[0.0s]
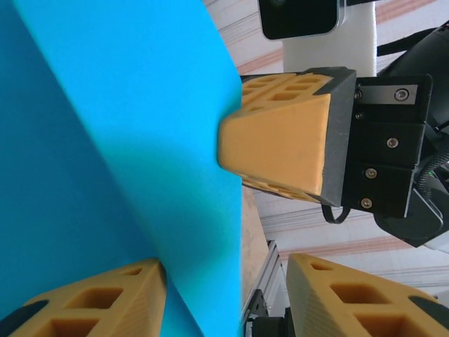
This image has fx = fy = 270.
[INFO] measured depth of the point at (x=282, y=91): 0.105 metres
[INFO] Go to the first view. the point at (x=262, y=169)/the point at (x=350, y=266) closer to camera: the point at (x=262, y=169)
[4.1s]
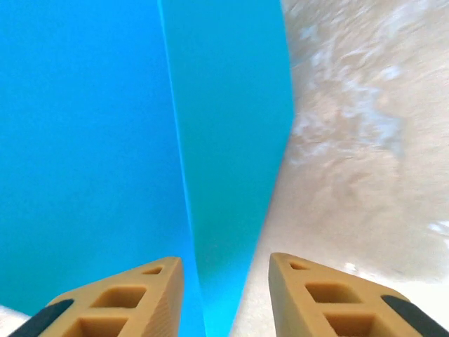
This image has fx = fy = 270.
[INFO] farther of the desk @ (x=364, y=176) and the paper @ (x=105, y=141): the paper
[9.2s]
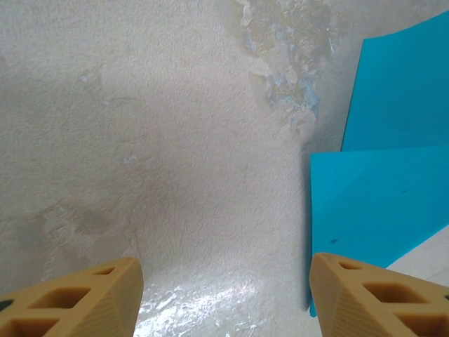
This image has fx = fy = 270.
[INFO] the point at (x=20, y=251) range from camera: 0.094 metres
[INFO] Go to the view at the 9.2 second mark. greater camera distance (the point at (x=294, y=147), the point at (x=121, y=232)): the point at (x=294, y=147)
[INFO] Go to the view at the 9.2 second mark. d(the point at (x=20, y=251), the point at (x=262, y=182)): 0.109 metres
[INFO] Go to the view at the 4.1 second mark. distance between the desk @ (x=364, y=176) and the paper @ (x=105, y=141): 0.118 metres
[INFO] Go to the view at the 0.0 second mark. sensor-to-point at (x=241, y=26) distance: 0.679 metres
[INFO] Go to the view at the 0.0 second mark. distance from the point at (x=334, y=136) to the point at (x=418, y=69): 0.126 metres
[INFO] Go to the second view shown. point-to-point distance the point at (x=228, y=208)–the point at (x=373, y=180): 0.056 metres
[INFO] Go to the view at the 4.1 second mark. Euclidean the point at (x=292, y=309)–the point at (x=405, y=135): 0.067 metres
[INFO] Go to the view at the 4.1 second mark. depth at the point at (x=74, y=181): 0.143 metres
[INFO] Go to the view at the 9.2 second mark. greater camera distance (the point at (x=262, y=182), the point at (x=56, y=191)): the point at (x=262, y=182)
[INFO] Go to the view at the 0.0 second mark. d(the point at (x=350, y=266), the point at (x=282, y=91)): 0.737 metres
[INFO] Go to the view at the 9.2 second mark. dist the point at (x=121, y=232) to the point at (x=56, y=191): 0.029 metres
